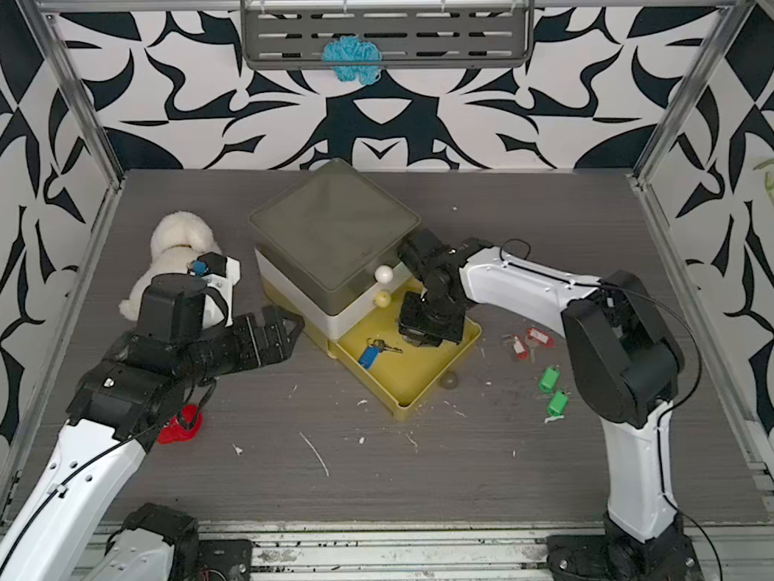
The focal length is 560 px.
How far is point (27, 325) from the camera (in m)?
0.96
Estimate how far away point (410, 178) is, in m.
1.25
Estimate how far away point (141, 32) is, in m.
1.01
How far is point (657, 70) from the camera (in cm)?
108.8
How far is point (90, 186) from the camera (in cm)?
125.3
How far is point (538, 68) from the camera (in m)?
1.09
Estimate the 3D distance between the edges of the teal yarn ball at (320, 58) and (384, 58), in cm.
10.7
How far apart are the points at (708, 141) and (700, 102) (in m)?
0.09
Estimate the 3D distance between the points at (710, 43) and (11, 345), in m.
1.32
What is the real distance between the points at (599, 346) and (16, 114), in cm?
93.2
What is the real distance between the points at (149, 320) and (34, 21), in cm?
70.0
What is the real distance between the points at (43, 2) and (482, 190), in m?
0.92
